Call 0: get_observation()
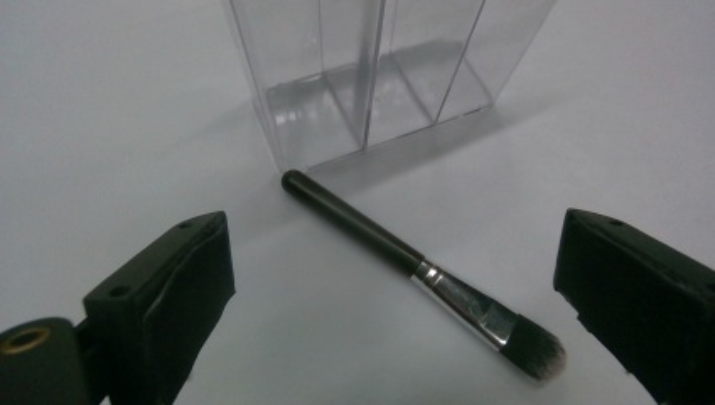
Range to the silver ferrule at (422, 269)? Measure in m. 0.156 m
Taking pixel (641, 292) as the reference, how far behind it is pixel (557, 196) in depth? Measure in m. 0.119 m
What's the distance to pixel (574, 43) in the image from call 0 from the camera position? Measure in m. 0.230 m
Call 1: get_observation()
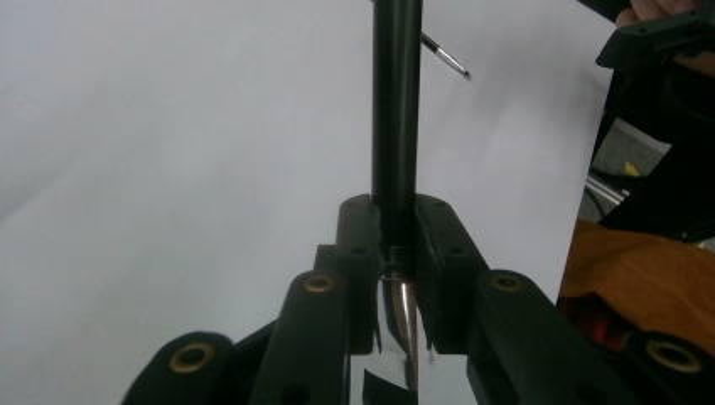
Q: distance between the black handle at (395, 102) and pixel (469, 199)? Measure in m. 0.189 m
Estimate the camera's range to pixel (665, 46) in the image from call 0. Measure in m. 0.232 m
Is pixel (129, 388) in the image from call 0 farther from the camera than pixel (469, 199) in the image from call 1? no
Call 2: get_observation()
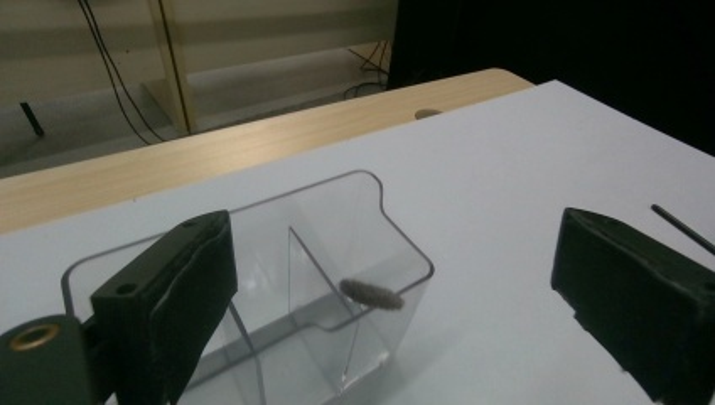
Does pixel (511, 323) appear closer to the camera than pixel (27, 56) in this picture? yes
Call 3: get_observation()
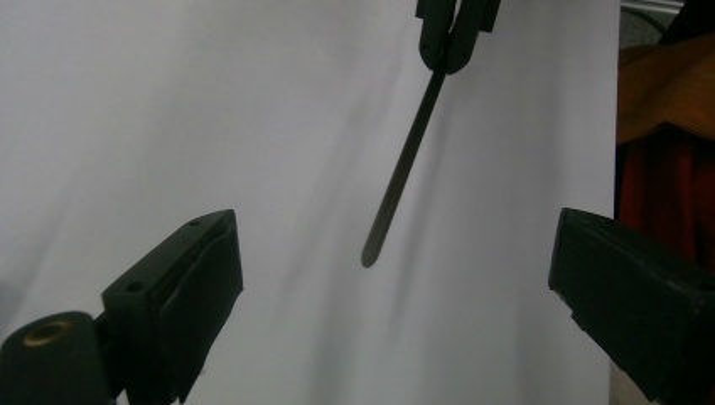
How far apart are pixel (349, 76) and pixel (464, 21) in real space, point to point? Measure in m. 0.087 m
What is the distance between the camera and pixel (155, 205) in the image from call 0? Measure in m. 0.171 m
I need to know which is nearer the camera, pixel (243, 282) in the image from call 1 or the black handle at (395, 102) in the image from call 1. the black handle at (395, 102) in the image from call 1
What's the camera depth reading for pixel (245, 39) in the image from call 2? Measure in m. 1.356 m
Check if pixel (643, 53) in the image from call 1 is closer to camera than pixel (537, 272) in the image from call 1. yes
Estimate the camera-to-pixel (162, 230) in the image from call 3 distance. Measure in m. 0.187 m
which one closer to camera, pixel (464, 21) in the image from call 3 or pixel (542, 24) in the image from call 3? pixel (464, 21) in the image from call 3
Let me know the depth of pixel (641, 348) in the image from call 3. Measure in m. 0.069 m
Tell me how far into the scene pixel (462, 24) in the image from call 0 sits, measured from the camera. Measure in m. 0.134 m
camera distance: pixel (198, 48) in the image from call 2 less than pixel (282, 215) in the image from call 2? no
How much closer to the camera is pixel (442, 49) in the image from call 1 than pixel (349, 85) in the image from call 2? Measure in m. 1.602 m
